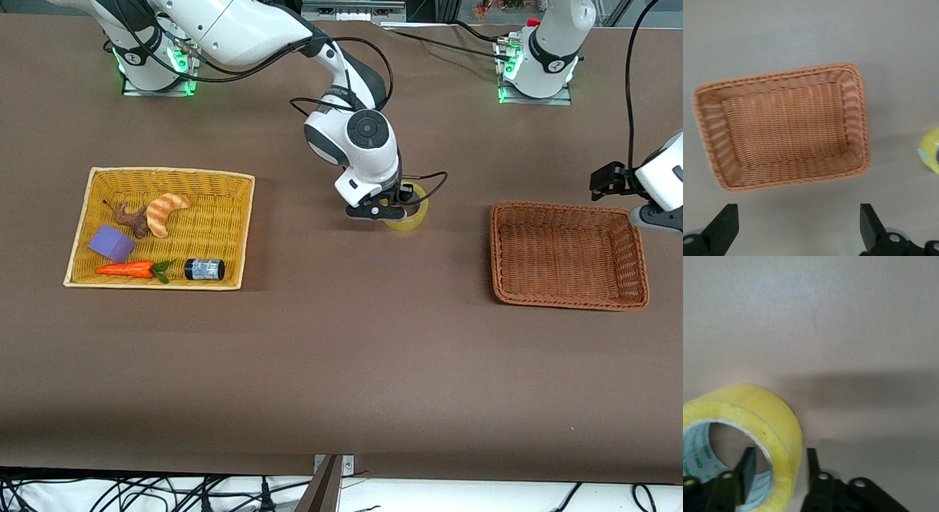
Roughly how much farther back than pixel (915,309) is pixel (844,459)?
About 3.0 cm.
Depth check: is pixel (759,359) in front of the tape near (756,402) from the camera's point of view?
Nope.
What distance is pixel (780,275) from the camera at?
About 16.5 cm.
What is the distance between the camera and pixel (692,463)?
About 16.7 cm.
